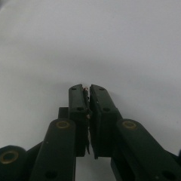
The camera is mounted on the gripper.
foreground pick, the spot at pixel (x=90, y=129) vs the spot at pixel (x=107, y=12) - The spot at pixel (x=90, y=129).
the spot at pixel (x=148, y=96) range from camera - 13.0 cm.
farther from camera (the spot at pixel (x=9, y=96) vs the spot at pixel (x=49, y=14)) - The spot at pixel (x=49, y=14).
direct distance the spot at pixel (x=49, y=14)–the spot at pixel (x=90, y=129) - 11.4 cm.
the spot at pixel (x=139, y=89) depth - 13.1 cm.
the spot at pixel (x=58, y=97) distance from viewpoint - 12.1 cm.
